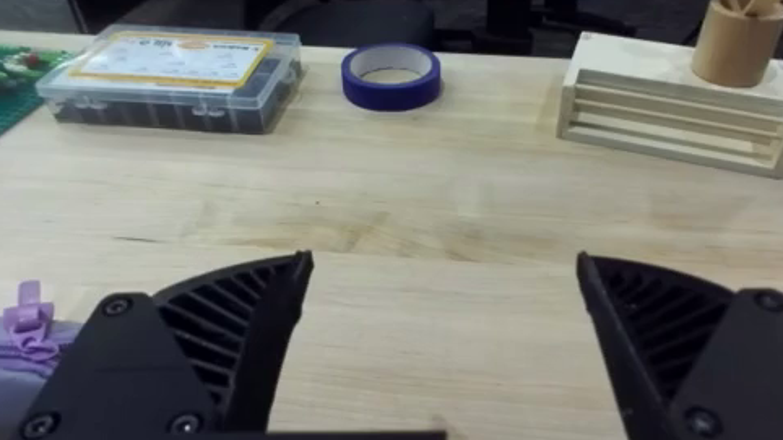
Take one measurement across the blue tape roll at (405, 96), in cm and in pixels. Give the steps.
Actual span ≈ 8.9 cm
Edge pixels: (343, 77), (439, 77)
Apparent span = 439 - 343 = 96 px
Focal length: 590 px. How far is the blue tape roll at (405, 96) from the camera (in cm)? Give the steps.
Depth = focal length · actual span / apparent span = 590 · 8.9 / 96 = 54.7 cm
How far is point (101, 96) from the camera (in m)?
0.504
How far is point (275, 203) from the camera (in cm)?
44.6
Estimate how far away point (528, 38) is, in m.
1.584
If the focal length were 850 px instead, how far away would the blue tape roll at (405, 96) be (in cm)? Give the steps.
Depth = focal length · actual span / apparent span = 850 · 8.9 / 96 = 78.8 cm
